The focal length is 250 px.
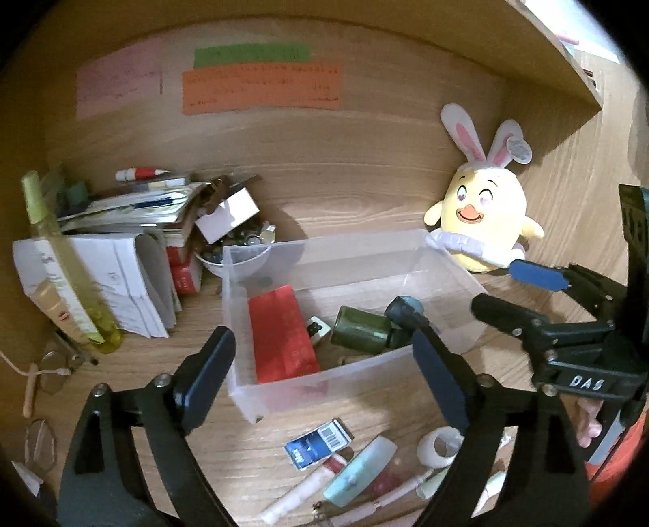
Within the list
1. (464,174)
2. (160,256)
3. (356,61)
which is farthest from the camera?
(464,174)

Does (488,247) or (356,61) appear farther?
(488,247)

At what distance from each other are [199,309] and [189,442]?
0.163 metres

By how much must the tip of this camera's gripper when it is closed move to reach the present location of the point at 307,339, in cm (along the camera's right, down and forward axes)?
(-1.5, 3.5, 8.7)

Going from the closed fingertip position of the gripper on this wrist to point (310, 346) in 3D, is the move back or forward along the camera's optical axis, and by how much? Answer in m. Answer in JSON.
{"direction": "forward", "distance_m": 0.081}

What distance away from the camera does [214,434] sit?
165 mm

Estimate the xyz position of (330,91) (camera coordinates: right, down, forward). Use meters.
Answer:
(0.008, -0.225, 0.273)

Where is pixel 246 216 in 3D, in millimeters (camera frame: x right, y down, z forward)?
(-90, -52, 275)

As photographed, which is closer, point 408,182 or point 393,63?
point 393,63

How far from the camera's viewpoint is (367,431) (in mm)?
181

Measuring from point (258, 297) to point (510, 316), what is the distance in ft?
0.801

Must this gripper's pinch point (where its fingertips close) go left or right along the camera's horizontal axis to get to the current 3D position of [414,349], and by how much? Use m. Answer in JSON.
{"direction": "right", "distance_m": 0.043}

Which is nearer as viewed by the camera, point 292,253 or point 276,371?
point 276,371

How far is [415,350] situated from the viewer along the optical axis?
108 millimetres

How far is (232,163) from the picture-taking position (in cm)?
30.0

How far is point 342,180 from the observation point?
1.178ft

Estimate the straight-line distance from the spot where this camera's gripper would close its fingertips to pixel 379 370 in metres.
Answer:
0.084

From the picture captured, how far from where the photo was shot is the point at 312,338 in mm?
238

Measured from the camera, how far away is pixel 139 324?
216mm

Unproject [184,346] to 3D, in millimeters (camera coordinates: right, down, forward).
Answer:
(-154, 93, 232)

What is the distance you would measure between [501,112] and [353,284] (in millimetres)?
432

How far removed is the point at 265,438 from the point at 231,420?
0.113ft

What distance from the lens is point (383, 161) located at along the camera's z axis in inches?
14.00

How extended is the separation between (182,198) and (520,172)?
0.508 meters

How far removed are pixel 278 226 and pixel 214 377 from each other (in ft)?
1.016

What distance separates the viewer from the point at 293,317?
23.9 cm

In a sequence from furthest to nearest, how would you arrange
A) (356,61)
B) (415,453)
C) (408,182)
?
(408,182), (356,61), (415,453)
